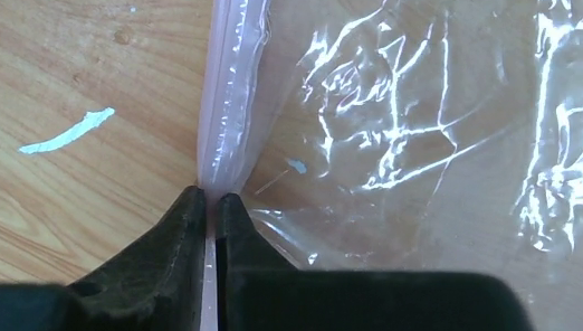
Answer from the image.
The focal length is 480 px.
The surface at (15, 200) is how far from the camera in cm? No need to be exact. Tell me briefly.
That's 15 cm.

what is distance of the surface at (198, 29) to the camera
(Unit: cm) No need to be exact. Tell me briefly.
It's about 13 cm away.

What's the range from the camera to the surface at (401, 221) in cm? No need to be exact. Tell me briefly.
About 16 cm from the camera.

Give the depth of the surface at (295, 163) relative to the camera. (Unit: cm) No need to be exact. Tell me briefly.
That's 15 cm.

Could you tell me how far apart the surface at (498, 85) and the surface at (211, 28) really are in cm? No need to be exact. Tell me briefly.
8 cm or so.

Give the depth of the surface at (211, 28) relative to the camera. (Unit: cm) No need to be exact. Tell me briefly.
13 cm from the camera.

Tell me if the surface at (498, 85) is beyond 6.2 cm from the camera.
yes

